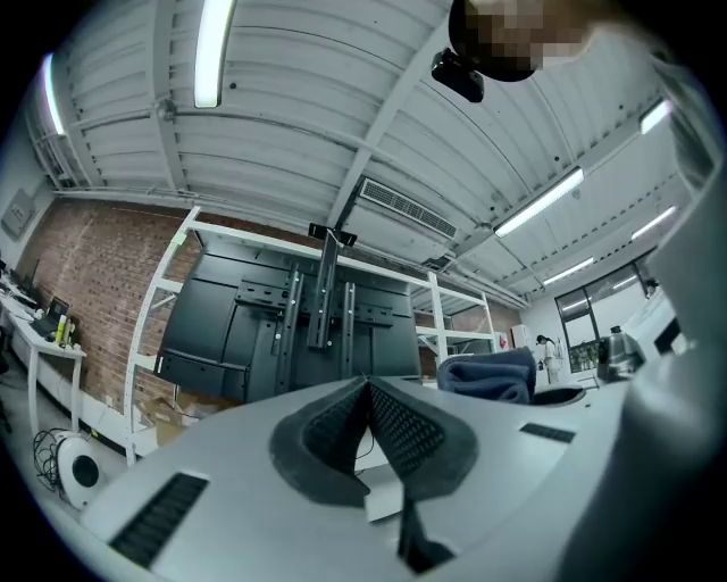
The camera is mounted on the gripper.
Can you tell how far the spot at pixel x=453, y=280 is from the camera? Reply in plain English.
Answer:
In camera coordinates, the spot at pixel x=453, y=280 has a depth of 96.9 in.
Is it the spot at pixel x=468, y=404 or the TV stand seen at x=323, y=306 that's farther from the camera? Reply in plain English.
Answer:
Between the spot at pixel x=468, y=404 and the TV stand seen at x=323, y=306, the greater distance from the camera belongs to the TV stand seen at x=323, y=306.
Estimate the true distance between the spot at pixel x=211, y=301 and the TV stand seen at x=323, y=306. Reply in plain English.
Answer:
From the spot at pixel x=211, y=301 to the TV stand seen at x=323, y=306 it is 18.8 in.
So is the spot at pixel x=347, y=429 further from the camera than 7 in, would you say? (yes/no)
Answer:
No
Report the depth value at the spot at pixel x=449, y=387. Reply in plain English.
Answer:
The distance between the lens and the spot at pixel x=449, y=387 is 4.2 in.
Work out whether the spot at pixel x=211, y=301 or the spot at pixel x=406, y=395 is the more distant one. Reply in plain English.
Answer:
Of the two, the spot at pixel x=211, y=301 and the spot at pixel x=406, y=395, the farther is the spot at pixel x=211, y=301.
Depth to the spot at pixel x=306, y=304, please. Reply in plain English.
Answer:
Seen from the camera, the spot at pixel x=306, y=304 lies at a depth of 25.4 in.
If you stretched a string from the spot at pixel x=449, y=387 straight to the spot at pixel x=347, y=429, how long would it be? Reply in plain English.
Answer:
Taking depth into account, the spot at pixel x=449, y=387 and the spot at pixel x=347, y=429 are 3.0 in apart.
